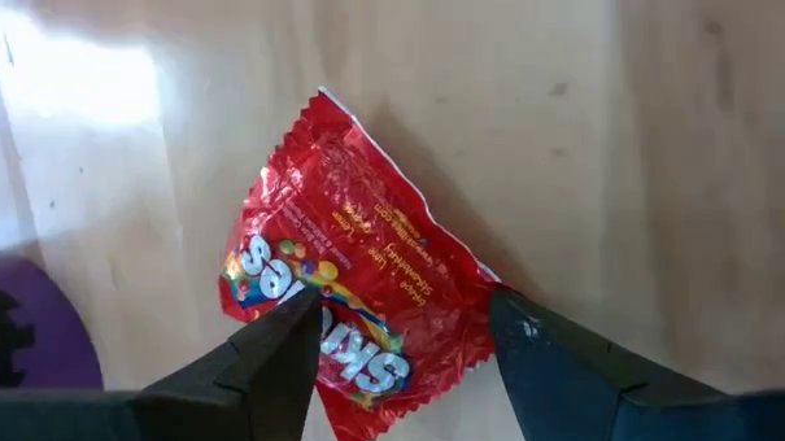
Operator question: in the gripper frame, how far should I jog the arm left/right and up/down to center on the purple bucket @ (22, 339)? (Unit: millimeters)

Left: 148 mm and down: 38 mm

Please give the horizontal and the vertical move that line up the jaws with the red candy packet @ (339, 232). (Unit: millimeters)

Left: 18 mm and up: 20 mm

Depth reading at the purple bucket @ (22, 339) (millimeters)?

164 mm

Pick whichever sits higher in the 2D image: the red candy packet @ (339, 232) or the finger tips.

The red candy packet @ (339, 232)

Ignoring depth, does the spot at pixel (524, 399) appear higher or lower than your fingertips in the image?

Lower

